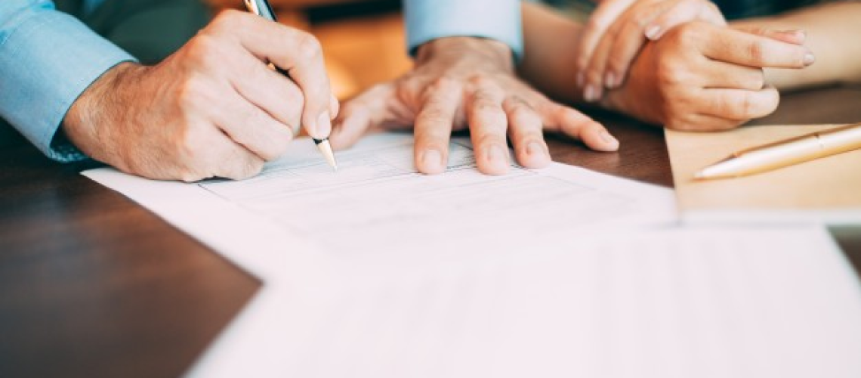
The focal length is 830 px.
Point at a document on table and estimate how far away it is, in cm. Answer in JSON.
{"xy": [393, 203], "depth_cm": 40.0}
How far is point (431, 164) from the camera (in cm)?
45.6
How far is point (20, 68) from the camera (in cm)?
49.5
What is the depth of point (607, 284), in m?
0.314
